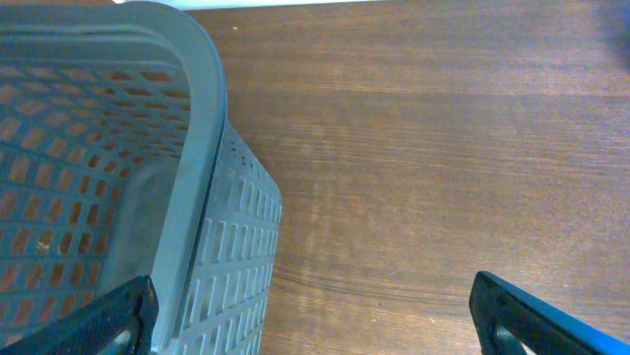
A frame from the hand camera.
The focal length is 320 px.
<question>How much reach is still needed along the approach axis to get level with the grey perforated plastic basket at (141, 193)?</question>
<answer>Around 325 mm forward.</answer>
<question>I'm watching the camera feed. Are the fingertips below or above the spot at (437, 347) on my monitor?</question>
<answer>In the 2D image, the fingertips are above the spot at (437, 347).</answer>
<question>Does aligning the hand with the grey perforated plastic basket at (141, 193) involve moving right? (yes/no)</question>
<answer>No</answer>
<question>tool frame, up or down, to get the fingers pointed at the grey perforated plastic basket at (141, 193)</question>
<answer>The gripper should go down.</answer>
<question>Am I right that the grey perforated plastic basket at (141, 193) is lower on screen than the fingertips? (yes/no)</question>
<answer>No.</answer>
